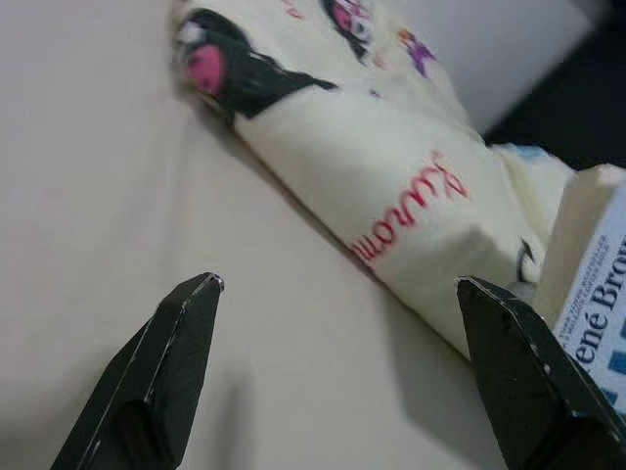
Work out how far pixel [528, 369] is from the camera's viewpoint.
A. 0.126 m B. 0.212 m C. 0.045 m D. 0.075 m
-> D
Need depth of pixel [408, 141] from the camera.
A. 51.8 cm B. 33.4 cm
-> B
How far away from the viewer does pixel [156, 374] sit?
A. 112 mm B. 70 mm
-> B
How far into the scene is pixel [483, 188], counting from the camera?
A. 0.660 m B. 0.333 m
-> B
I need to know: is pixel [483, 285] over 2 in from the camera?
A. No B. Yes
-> B
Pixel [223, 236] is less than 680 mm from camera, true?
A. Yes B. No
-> A
